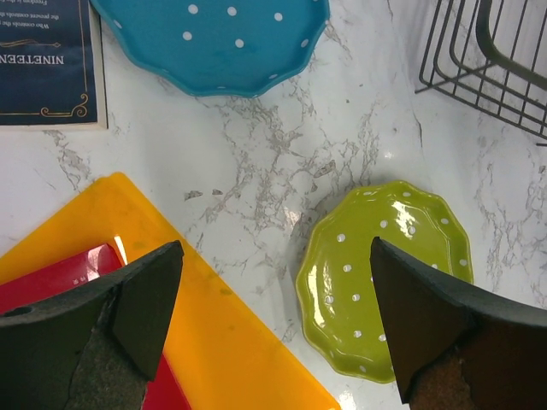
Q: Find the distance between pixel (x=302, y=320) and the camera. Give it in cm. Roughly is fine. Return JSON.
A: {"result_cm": 30}
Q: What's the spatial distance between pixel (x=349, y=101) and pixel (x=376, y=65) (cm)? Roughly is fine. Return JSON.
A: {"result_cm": 5}
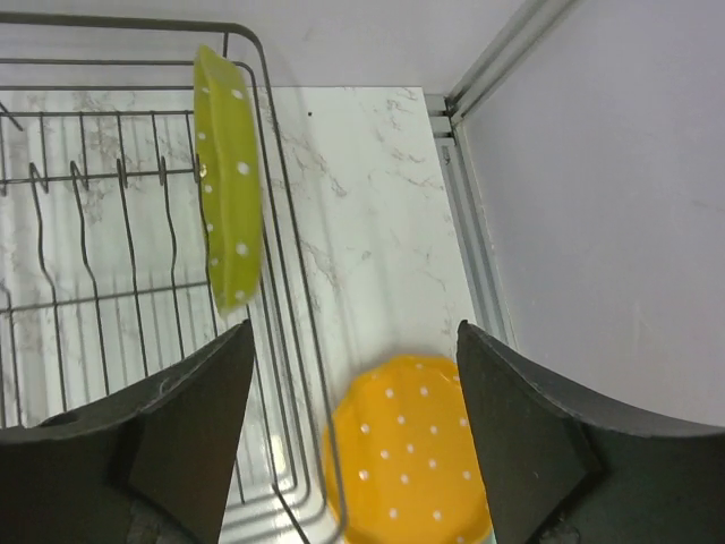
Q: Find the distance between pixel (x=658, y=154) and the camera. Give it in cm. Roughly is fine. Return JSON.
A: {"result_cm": 36}
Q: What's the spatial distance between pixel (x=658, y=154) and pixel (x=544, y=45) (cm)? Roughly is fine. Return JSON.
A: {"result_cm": 17}
